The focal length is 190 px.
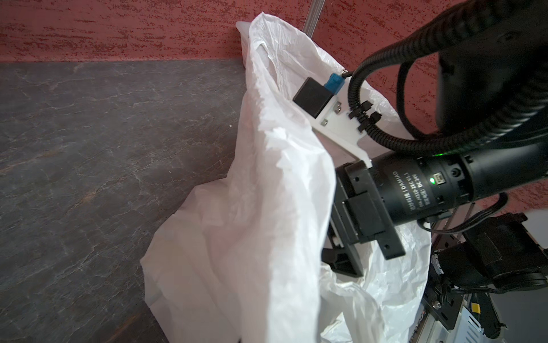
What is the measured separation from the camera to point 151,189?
1.009 feet

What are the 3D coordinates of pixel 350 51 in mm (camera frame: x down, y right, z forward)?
(-402, 283, 694)

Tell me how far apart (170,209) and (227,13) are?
55.7 centimetres

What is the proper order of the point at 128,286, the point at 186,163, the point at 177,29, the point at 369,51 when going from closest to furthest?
the point at 128,286 → the point at 186,163 → the point at 177,29 → the point at 369,51

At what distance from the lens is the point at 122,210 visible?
27.6cm

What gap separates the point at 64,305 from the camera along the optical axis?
0.205 meters

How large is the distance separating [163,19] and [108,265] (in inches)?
21.10

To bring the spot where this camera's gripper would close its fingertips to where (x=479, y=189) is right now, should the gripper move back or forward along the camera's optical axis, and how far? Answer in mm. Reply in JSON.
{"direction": "forward", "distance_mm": 27}

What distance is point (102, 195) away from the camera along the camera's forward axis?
0.919 ft

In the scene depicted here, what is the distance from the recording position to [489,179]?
120 millimetres

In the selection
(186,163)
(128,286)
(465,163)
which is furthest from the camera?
(186,163)

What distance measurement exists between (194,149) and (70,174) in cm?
18.0

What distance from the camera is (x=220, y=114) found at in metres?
0.464

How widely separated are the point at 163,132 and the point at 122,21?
0.970 feet

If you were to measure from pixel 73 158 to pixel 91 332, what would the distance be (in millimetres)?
236

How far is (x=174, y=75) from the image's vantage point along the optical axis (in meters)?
0.500

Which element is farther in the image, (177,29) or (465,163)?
(177,29)

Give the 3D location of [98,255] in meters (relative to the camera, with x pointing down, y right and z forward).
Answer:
(0.099, -0.216, 0.238)

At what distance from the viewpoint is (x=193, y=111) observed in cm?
44.3

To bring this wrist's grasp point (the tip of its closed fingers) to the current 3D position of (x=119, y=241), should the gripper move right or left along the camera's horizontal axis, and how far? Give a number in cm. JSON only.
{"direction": "left", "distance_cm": 20.2}

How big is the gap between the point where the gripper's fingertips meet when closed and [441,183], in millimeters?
123

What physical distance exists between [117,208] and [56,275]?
8.7 cm

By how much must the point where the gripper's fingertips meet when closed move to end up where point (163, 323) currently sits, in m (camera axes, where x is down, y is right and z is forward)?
(0.103, -0.116, 0.111)

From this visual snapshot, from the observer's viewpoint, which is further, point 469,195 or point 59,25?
point 59,25

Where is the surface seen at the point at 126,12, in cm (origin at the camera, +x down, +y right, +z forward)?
(-33.8, -33.4, 44.0)

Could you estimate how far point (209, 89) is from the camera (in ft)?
1.667

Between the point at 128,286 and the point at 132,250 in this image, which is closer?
the point at 128,286
